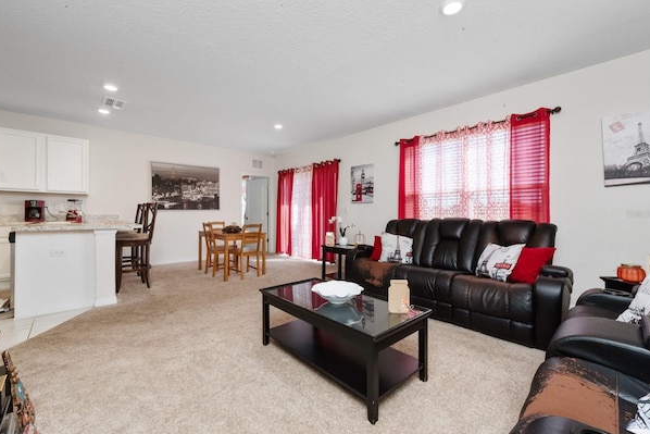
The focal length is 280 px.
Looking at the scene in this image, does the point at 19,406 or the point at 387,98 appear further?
the point at 387,98

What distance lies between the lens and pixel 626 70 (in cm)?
260

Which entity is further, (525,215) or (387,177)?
(387,177)

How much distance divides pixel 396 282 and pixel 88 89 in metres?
3.99

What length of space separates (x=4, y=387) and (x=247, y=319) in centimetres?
171

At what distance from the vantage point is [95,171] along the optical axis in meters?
4.60

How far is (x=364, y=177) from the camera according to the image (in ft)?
15.9

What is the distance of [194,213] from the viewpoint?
5.72 meters

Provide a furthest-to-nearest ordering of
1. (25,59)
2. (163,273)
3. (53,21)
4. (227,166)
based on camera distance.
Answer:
(227,166)
(163,273)
(25,59)
(53,21)

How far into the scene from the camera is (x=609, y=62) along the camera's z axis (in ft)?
8.76

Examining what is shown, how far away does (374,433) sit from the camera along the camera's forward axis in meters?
1.35

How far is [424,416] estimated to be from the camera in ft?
4.81

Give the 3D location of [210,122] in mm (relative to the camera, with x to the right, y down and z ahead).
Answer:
(-1836, -1513, 4391)

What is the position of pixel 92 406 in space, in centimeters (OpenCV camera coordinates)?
(-125, 102, 148)

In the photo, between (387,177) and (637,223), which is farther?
(387,177)

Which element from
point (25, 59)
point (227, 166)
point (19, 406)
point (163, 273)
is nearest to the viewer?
point (19, 406)

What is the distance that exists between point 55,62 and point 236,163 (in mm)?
3764

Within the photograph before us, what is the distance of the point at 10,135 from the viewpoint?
3611 millimetres

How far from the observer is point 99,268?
119 inches

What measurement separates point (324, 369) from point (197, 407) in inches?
28.2

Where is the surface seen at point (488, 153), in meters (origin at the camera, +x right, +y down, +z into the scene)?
(1.95, -0.76, 3.39)

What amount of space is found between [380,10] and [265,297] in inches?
88.2

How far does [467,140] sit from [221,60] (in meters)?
2.99
